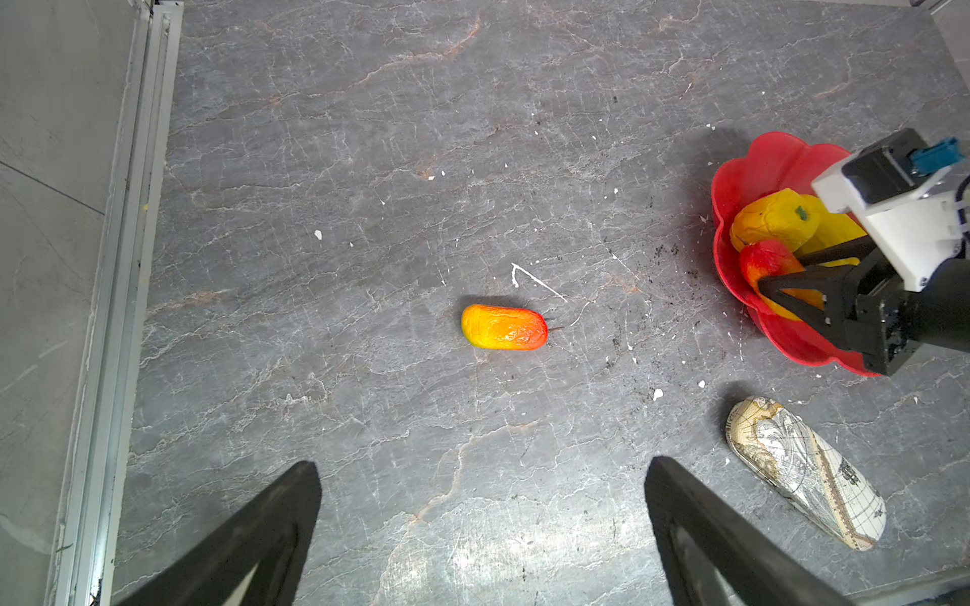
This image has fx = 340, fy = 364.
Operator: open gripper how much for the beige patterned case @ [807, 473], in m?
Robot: ~0.063 m.
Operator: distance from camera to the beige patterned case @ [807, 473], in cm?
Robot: ~31.6 cm.
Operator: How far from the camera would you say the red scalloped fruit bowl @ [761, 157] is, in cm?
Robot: ~39.8 cm.
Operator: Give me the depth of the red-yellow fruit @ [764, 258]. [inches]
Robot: ~12.5 in.
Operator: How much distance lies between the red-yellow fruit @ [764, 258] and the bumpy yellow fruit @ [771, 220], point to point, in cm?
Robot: ~4.7 cm.
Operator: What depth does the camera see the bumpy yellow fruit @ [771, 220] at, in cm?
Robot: ~33.6 cm.
